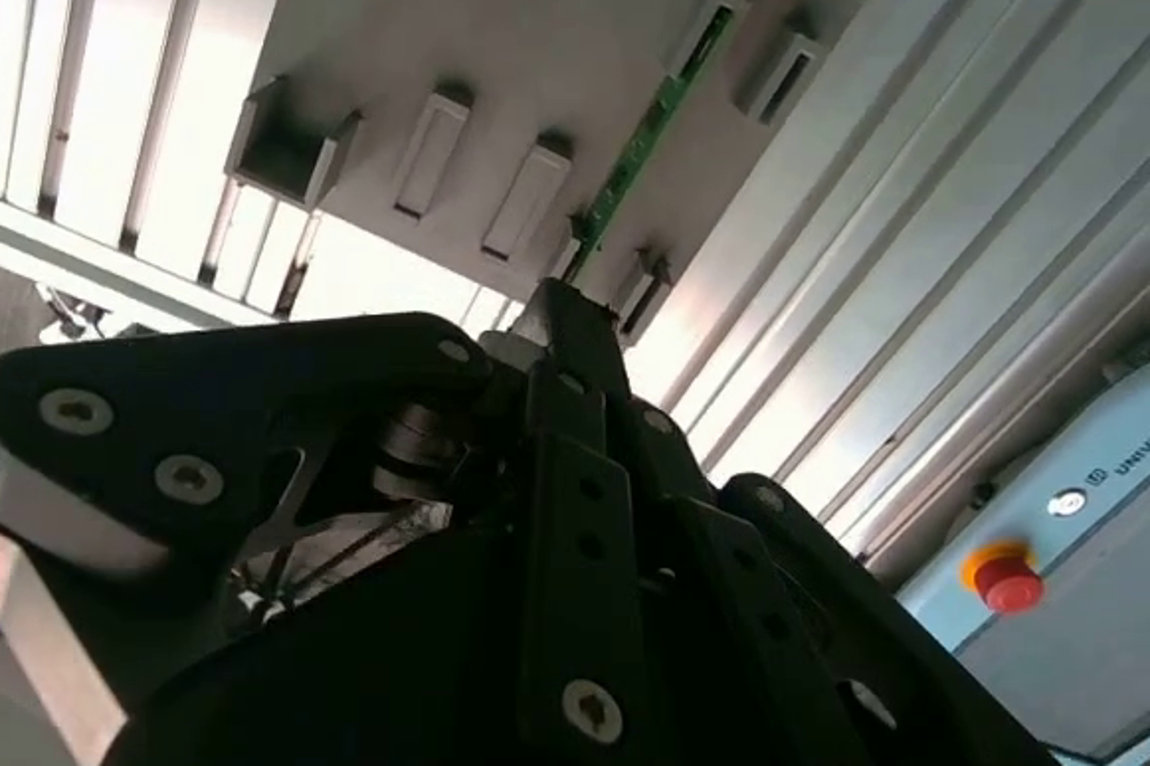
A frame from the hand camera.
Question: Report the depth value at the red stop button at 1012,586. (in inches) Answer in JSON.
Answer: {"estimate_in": 15.2}

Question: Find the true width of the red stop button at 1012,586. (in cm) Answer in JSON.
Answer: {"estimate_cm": 2.8}

